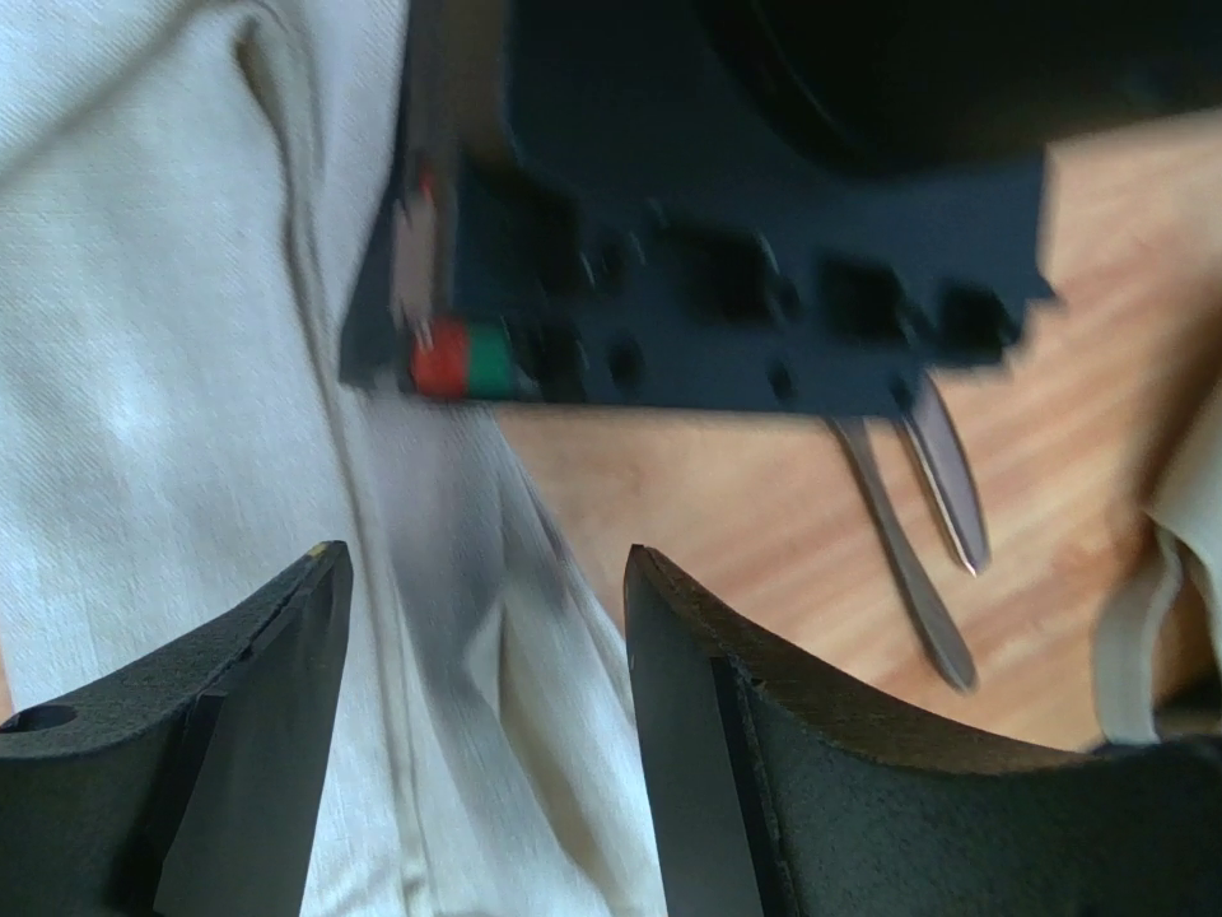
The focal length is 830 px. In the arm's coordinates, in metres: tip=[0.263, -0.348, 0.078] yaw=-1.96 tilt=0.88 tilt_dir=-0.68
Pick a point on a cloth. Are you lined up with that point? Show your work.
Cloth: pixel (163, 382)
Where the gripper would land if lowered straight down: (422, 538)
Gap right in the picture ≈ -0.057 m
Gap up in the picture ≈ 0.036 m
Picture right, in the arm's axes = (cos(yaw), sin(yaw)) = (cos(-1.96), sin(-1.96)) = (-0.379, -0.925)
Picture up, in the arm's axes = (-sin(yaw), cos(yaw)) = (0.925, -0.379)
Move = gap right × picture right + gap up × picture up = -0.057 × (-0.379, -0.925) + 0.036 × (0.925, -0.379) = (0.055, 0.039) m
New position = tip + move = (0.263, -0.348) + (0.055, 0.039) = (0.318, -0.309) m
Distance to move = √(0.055² + 0.039²) = 0.067 m
Lined up (within 0.02 m)? 0.067 ≥ 0.02, so no
